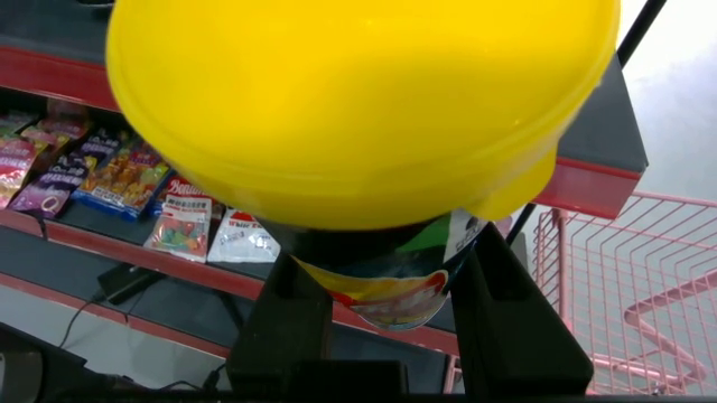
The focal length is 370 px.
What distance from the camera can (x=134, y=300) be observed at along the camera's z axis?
3.413 ft

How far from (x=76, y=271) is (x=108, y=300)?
0.486ft

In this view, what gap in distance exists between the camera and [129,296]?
3.423 ft

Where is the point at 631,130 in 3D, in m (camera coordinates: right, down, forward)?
(0.218, -0.057, 0.287)

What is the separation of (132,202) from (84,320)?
0.599 meters

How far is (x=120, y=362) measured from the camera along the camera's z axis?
1.013 metres

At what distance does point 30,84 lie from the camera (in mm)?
364

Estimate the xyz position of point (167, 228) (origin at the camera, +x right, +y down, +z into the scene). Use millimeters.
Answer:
(-357, 50, 697)

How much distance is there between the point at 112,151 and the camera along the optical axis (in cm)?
79.9

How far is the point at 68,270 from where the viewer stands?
1.068 m

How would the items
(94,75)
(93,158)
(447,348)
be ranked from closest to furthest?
(94,75) < (447,348) < (93,158)

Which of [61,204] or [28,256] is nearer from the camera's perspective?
[61,204]

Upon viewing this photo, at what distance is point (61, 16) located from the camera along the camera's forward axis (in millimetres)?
396

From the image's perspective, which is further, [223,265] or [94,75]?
[223,265]

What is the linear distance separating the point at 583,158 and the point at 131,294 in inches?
45.57

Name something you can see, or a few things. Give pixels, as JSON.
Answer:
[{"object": "pink cart", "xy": [639, 292]}]

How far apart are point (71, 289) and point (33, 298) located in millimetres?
159

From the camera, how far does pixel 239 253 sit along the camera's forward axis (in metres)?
0.670
